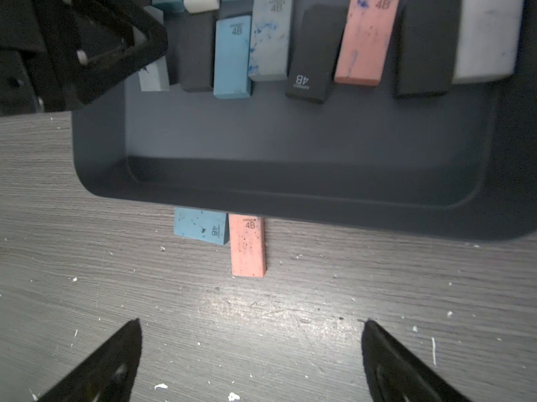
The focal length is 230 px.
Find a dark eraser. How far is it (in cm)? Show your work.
Pixel: (323, 18)
Edge pixels: (295, 47), (337, 56)
Size in pixels = sqrt((337 - 295)^2 + (56 - 47)^2) = 43 px
Real size ≈ 2.6 cm
Depth = focal length * real size / size in pixels = 230 * 2.6 / 43 = 13.9 cm
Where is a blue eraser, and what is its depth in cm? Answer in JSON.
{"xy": [231, 82], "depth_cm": 15.2}
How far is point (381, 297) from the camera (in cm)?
14.8
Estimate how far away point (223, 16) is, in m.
0.161
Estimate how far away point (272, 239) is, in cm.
16.7
